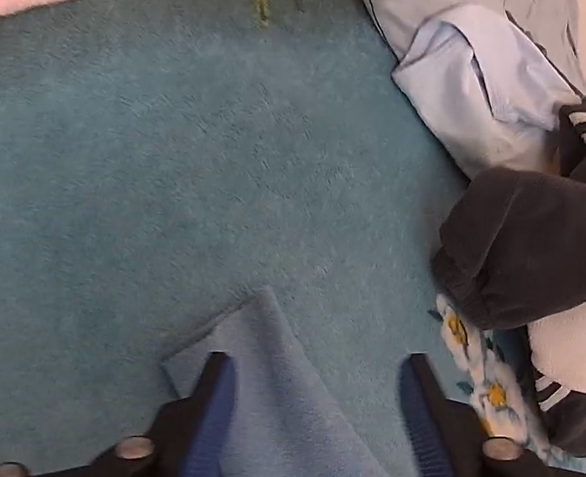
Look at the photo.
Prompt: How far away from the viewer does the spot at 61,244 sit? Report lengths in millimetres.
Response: 142 mm

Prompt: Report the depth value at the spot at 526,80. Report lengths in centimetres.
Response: 33.6 cm

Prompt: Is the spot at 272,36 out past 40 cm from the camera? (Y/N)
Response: N

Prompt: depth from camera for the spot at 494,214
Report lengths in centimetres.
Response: 25.3 cm

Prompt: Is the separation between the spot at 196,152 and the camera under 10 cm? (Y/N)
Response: N

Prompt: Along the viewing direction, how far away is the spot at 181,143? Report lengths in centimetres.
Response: 19.2 cm

